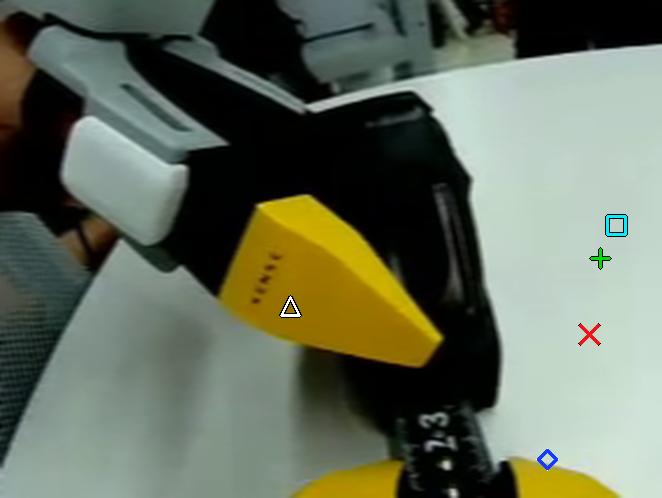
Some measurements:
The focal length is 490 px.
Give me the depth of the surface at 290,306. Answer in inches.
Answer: 4.7 inches
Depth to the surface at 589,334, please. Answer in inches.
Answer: 6.6 inches
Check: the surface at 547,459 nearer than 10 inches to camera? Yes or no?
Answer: Yes
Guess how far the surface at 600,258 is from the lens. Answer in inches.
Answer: 8.0 inches
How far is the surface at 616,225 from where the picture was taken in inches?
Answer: 8.6 inches
